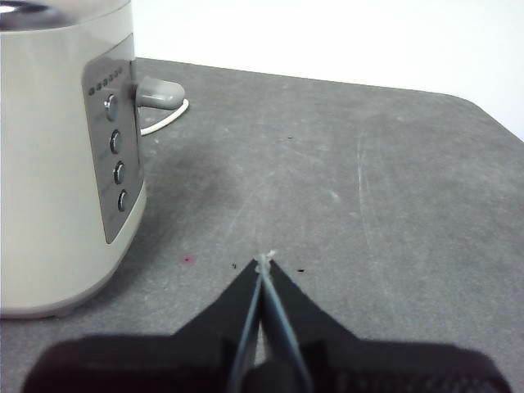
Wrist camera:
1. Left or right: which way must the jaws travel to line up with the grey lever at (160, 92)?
left
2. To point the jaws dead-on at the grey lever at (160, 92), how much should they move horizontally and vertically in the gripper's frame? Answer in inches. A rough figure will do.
left 3 in, then up 2 in
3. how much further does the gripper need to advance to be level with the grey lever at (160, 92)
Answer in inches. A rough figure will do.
5 in
